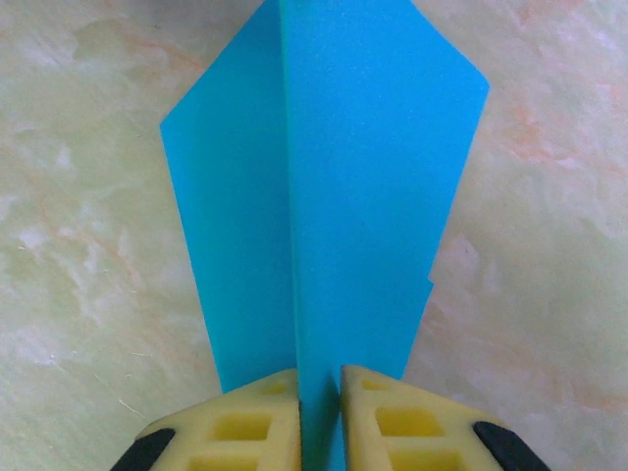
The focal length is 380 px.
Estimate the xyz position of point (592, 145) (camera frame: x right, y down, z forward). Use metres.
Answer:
(0.128, -0.042, 0.175)

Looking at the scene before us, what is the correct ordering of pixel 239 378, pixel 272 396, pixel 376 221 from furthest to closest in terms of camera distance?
pixel 376 221 > pixel 239 378 > pixel 272 396

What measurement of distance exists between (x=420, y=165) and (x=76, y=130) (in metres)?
0.113

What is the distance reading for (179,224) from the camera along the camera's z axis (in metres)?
0.113

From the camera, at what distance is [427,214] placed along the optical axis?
13.5 cm

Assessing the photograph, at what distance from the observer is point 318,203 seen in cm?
12.4

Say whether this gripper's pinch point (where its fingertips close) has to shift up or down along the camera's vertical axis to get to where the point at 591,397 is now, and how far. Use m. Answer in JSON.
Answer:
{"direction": "down", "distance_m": 0.020}

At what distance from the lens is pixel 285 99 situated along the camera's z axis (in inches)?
5.16

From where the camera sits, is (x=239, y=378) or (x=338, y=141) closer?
(x=239, y=378)

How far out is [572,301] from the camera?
14.4 cm

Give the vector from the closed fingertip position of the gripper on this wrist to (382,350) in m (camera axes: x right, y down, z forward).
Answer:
(0.018, -0.002, 0.022)

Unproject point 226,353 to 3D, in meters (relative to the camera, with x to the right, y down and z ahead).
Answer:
(-0.024, 0.032, 0.103)

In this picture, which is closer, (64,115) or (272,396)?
(272,396)

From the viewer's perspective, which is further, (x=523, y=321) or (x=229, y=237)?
(x=523, y=321)

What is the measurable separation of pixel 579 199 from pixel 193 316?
161mm

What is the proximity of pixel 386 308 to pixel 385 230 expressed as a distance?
2.6cm

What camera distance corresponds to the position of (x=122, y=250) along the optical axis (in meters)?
0.106

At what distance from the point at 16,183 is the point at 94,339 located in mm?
49

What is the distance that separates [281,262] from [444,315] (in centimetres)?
5.8

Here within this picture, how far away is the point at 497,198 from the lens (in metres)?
0.149

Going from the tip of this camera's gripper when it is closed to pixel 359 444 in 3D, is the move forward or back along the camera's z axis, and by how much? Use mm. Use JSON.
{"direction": "back", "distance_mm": 32}

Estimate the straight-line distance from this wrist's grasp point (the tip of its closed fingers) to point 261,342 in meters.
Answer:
0.022

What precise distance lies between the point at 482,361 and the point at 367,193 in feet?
0.221

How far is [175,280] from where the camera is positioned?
0.107 metres

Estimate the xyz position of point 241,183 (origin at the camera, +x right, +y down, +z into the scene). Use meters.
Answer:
(-0.023, -0.016, 0.118)

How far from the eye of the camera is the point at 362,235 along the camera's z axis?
0.407ft

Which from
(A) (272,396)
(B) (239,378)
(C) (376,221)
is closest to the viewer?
(A) (272,396)
